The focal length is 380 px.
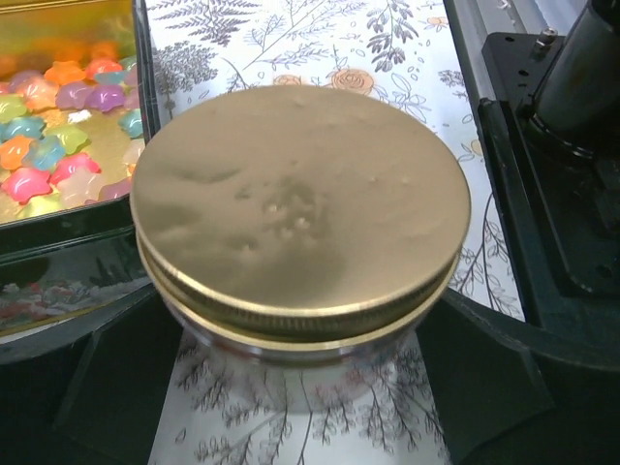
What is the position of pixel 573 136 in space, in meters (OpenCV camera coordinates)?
(0.132, -0.049, 0.183)

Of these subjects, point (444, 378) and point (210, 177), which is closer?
point (210, 177)

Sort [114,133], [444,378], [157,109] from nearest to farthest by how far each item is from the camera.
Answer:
1. [444,378]
2. [157,109]
3. [114,133]

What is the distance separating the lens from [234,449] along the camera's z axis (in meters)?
0.122

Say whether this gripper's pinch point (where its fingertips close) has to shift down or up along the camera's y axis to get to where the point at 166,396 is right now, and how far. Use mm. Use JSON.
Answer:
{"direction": "down", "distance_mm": 37}

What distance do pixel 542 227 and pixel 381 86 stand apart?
0.124 m

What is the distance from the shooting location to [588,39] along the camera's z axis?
6.33 inches

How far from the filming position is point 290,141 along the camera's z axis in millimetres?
99

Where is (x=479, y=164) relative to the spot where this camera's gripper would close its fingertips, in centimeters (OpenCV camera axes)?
(9.3, -5.5, 4.7)

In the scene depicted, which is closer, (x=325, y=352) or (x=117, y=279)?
(x=325, y=352)

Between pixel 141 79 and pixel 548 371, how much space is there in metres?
0.158

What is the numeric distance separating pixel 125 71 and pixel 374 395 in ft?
0.720

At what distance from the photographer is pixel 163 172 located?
0.090 m

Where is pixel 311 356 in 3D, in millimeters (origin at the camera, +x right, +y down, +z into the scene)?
(2, 25, 79)

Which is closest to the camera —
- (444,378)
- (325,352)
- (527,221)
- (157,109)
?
(325,352)

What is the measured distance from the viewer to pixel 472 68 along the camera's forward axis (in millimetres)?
251

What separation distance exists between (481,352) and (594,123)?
148 millimetres

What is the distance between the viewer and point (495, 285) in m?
0.155

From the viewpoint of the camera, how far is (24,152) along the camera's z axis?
18.7 centimetres

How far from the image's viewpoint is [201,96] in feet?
0.750

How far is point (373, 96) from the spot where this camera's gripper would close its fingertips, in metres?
0.137

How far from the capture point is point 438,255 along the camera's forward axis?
0.079 m

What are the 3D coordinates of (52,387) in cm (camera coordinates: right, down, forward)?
(-4.6, 2.8, 6.9)

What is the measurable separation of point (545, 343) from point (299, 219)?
59 millimetres

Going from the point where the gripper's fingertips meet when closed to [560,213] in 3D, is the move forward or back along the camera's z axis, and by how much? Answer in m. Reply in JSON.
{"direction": "forward", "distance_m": 0.022}

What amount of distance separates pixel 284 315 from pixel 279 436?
0.074m
